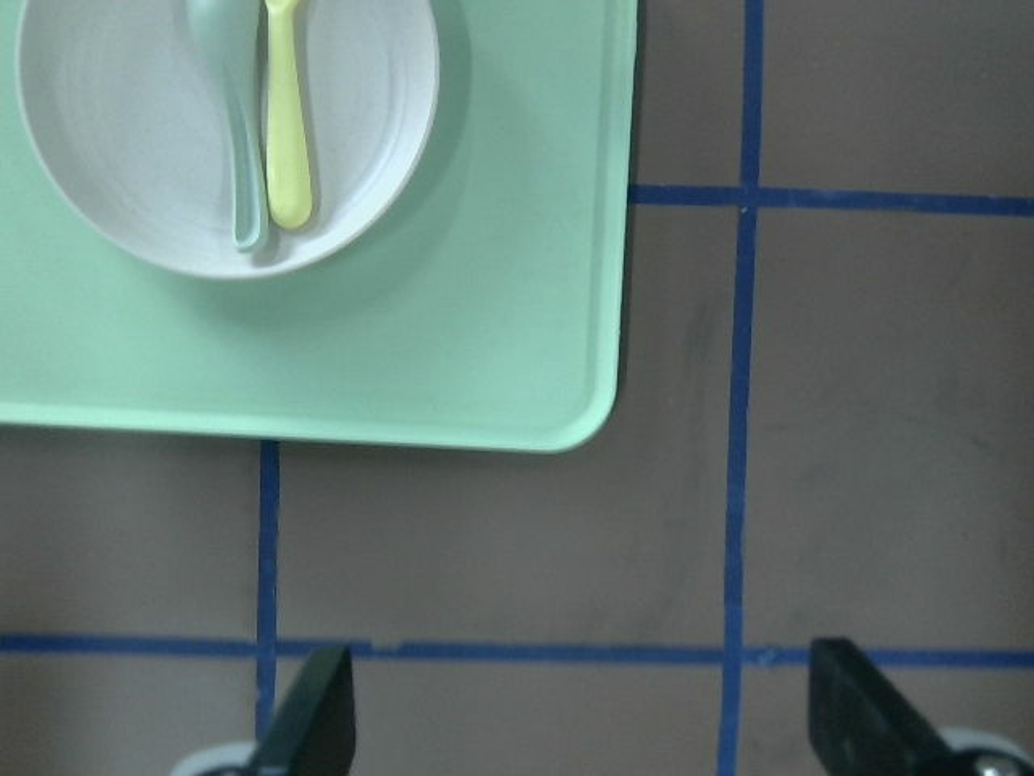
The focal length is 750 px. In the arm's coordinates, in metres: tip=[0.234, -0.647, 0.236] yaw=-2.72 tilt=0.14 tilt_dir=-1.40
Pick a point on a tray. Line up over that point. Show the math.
Tray: pixel (458, 327)
Spot straight below the gripper: (533, 515)
Error right in the image ≈ -0.037 m
Error up in the image ≈ 0.098 m
Image right, in the arm's axes = (cos(yaw), sin(yaw)) = (cos(-2.72), sin(-2.72)) = (-0.912, -0.409)
Image up, in the arm's axes = (-sin(yaw), cos(yaw)) = (0.409, -0.912)
Move = error right · image right + error up · image up = -0.037 · (-0.912, -0.409) + 0.098 · (0.409, -0.912) = (0.074, -0.074) m
New position = tip + move = (0.234, -0.647) + (0.074, -0.074) = (0.308, -0.721) m
Distance to move = √(0.074² + (-0.074)²) = 0.105 m
Lined up to begin with (within 0.02 m)? 0.105 ≥ 0.02, so no
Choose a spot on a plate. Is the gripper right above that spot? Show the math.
Plate: pixel (117, 89)
Spot straight below the gripper: (533, 515)
Error right in the image ≈ -0.203 m
Error up in the image ≈ 0.219 m
Image right, in the arm's axes = (cos(yaw), sin(yaw)) = (cos(-2.72), sin(-2.72)) = (-0.912, -0.409)
Image up, in the arm's axes = (-sin(yaw), cos(yaw)) = (0.409, -0.912)
Move = error right · image right + error up · image up = -0.203 · (-0.912, -0.409) + 0.219 · (0.409, -0.912) = (0.275, -0.117) m
New position = tip + move = (0.234, -0.647) + (0.275, -0.117) = (0.509, -0.764) m
Distance to move = √(0.275² + (-0.117)²) = 0.299 m
Lined up (within 0.02 m)? 0.299 ≥ 0.02, so no
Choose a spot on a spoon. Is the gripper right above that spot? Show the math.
Spoon: pixel (223, 25)
Spot straight below the gripper: (533, 515)
Error right in the image ≈ -0.145 m
Error up in the image ≈ 0.244 m
Image right, in the arm's axes = (cos(yaw), sin(yaw)) = (cos(-2.72), sin(-2.72)) = (-0.912, -0.409)
Image up, in the arm's axes = (-sin(yaw), cos(yaw)) = (0.409, -0.912)
Move = error right · image right + error up · image up = -0.145 · (-0.912, -0.409) + 0.244 · (0.409, -0.912) = (0.232, -0.163) m
New position = tip + move = (0.234, -0.647) + (0.232, -0.163) = (0.466, -0.810) m
Distance to move = √(0.232² + (-0.163)²) = 0.284 m
Lined up (within 0.02 m)? 0.284 ≥ 0.02, so no
